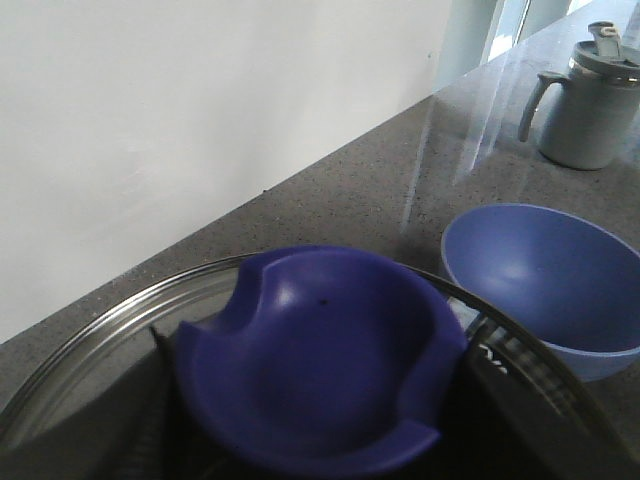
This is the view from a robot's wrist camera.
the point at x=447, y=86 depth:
75.6 centimeters
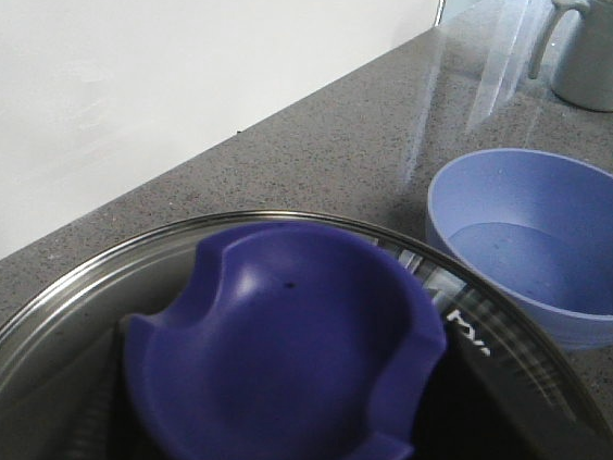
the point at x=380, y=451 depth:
8.8 centimeters
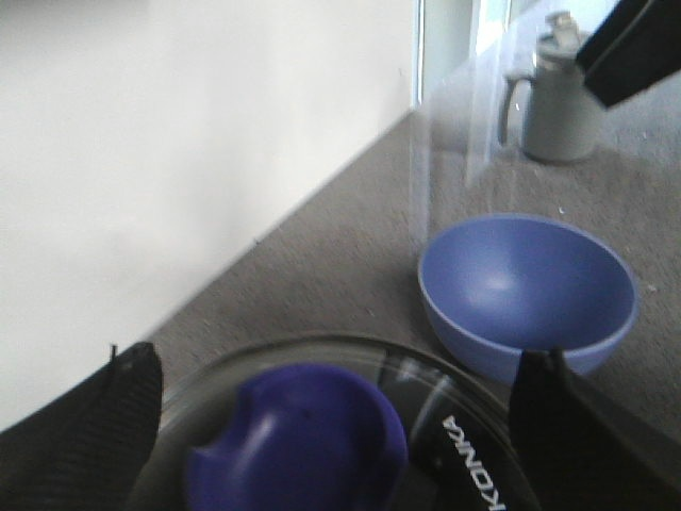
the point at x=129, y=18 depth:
35.2 centimeters
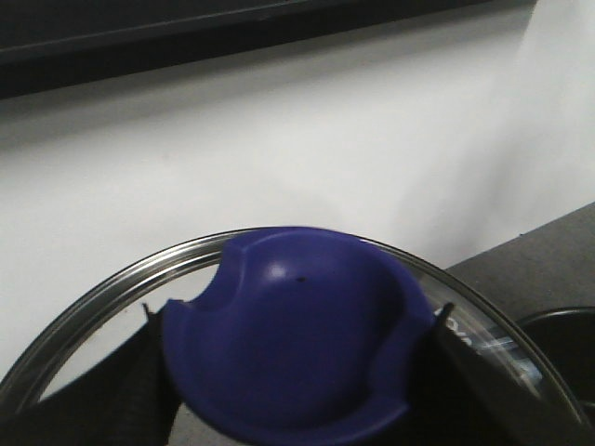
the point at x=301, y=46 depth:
34.3 centimeters
